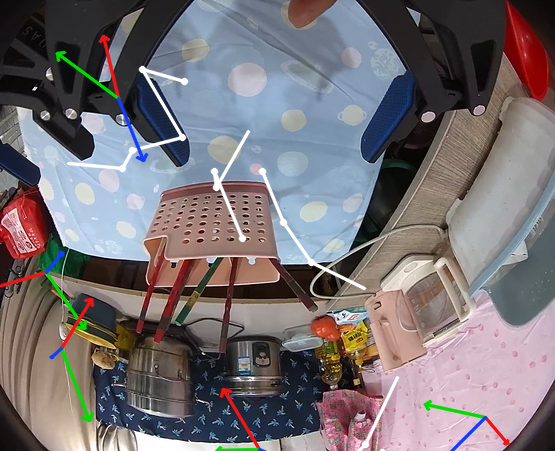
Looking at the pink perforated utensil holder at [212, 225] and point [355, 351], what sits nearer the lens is the pink perforated utensil holder at [212, 225].
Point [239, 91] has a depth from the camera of 229 mm.
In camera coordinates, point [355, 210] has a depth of 406 mm.
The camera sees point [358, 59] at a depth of 203 mm.
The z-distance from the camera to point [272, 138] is 283 mm.
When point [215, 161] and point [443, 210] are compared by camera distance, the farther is point [443, 210].
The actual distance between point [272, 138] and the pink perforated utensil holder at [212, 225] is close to 145 mm.
